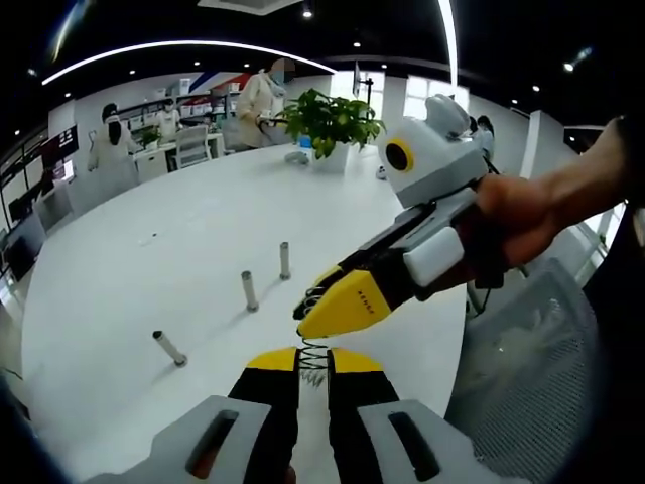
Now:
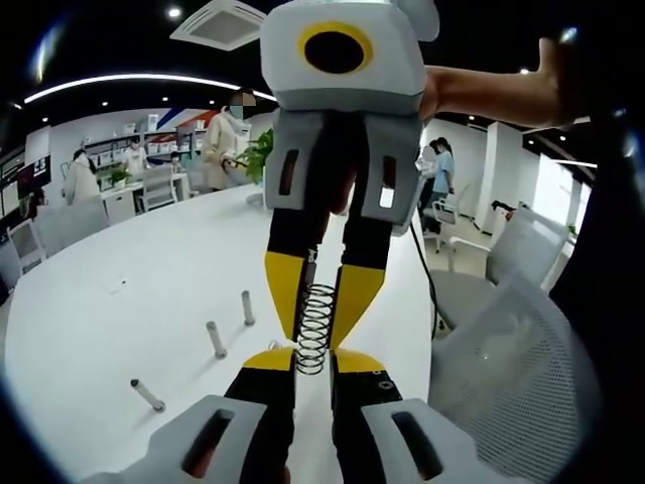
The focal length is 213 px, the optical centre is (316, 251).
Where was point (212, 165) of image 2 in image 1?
[247, 124]
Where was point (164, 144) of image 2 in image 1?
[198, 106]
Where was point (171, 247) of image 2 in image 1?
[206, 201]
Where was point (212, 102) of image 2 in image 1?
[246, 65]
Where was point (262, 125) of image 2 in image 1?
[303, 86]
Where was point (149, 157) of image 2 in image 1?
[182, 119]
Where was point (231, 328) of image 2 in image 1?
[266, 281]
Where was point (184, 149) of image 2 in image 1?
[219, 110]
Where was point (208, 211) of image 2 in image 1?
[244, 168]
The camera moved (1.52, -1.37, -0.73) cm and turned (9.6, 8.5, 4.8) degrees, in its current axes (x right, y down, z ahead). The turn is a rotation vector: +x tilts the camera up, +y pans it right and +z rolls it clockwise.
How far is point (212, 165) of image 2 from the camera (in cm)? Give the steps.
In image 1: (247, 124)
Lens distortion: too large to triangulate
Depth by eye ≈ 137.2 cm
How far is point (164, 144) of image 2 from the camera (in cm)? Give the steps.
In image 1: (198, 106)
Lens distortion: too large to triangulate
Depth by eye ≈ 371.8 cm
